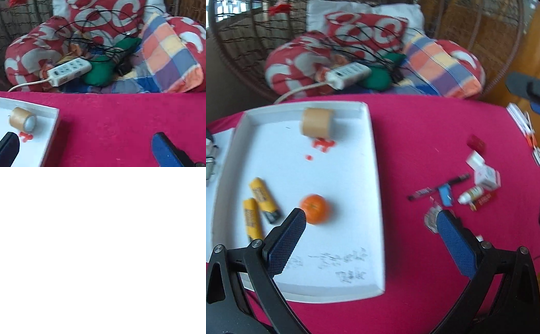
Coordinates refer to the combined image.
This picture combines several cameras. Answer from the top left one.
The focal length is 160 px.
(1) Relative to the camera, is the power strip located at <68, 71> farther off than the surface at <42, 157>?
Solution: yes
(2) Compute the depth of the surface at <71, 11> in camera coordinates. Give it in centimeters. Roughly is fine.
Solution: 67 centimeters
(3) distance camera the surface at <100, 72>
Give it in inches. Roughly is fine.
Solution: 19 inches
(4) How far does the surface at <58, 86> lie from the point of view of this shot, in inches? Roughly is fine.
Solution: 18 inches
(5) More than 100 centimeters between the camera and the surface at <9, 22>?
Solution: no
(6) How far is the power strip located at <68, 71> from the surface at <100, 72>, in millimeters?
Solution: 96 millimeters
